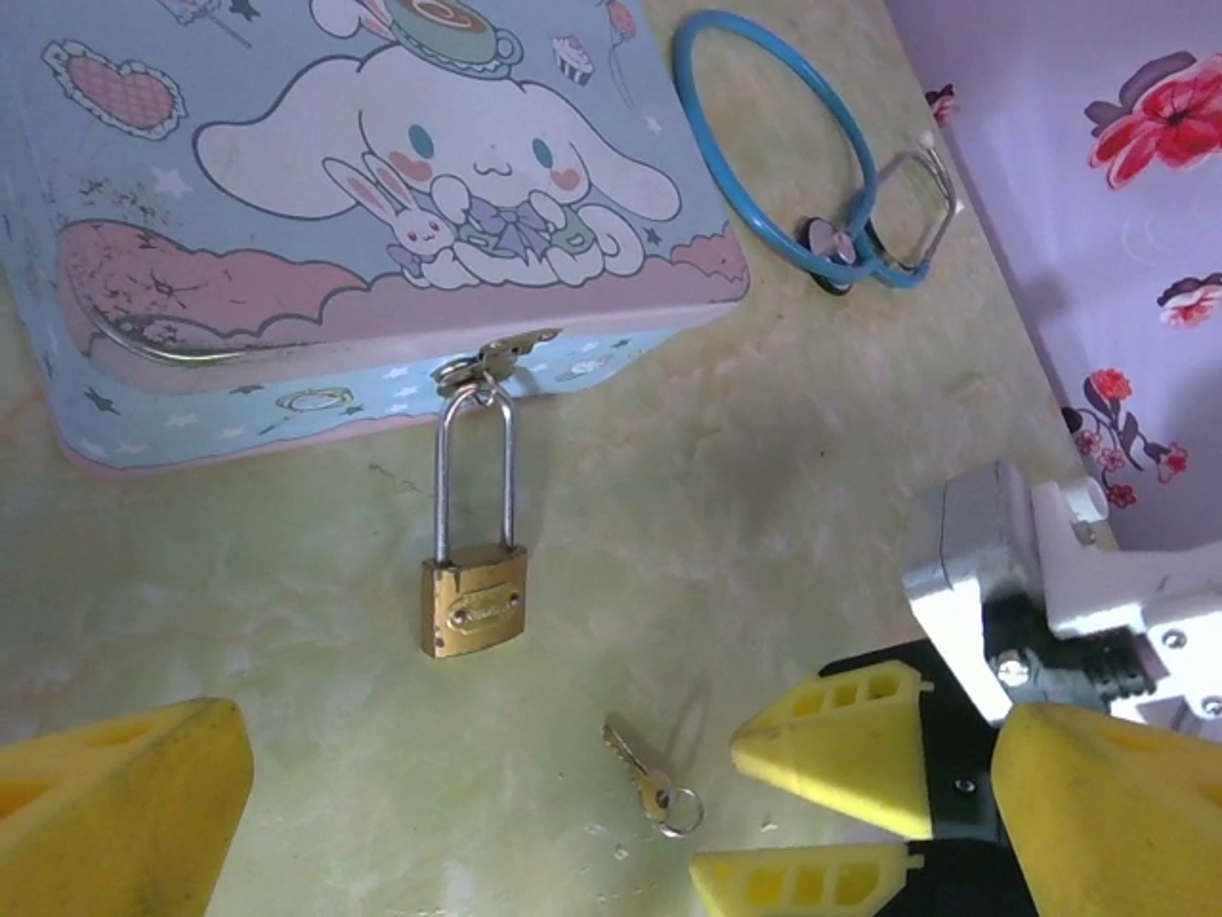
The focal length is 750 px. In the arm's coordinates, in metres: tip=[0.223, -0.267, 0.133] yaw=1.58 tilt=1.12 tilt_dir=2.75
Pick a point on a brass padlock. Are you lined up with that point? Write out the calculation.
Brass padlock: pixel (472, 587)
Spot straight below the gripper: (309, 753)
Error right in the image: about 0.027 m
Error up in the image: about 0.043 m
Image right, in the arm's axes = (cos(yaw), sin(yaw)) = (cos(1.58), sin(1.58)) = (-0.009, 1.000)
Image up, in the arm's axes = (-sin(yaw), cos(yaw)) = (-1.000, -0.009)
Move = error right * image right + error up * image up = 0.027 * (-0.009, 1.000) + 0.043 * (-1.000, -0.009) = (-0.043, 0.027) m
Target = tip + move = (0.223, -0.267) + (-0.043, 0.027) = (0.180, -0.240) m
Distance to move = sqrt((-0.043)^2 + 0.027^2) = 0.051 m
Lined up (within 0.02 m)? 0.051 >= 0.02, so no
